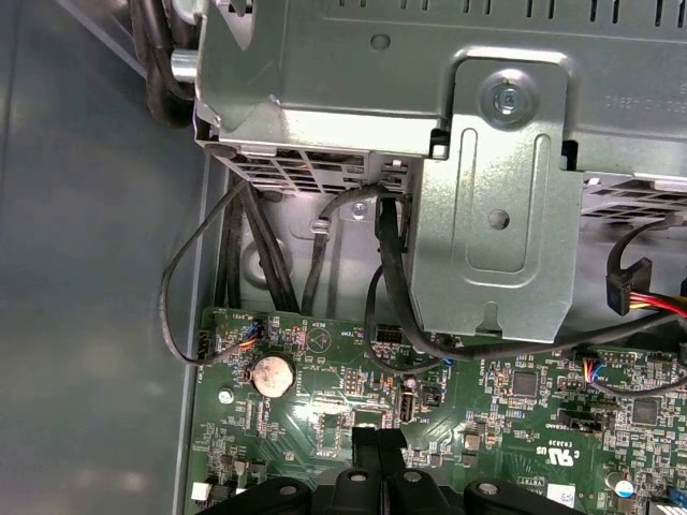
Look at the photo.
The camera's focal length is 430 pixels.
Find the depth of the coin cell battery located at (269, 377). Measure in cm. Approx. 20.7 cm.
What is the depth value of the grey metal drive cage located at (495, 215)? Measure in cm. Approx. 12.8 cm.
Distance between the grey metal drive cage located at (495, 215) and point (666, 454) please
Measure in cm. Approx. 17.0 cm.
How far away from the viewer does point (344, 84) sit? Measure in cm. Approx. 13.1 cm.
Is point (106, 324) in front of point (640, 487), as seen from the camera? Yes.
Of point (666, 454) and point (507, 310), which sits deeper in the scene? Point (666, 454).
Tell me the distance from the camera to point (659, 417). Measure in cm. Approx. 20.3 cm.
In this picture, how far from the camera is point (469, 363)? Measure in cm. Approx. 20.8 cm.
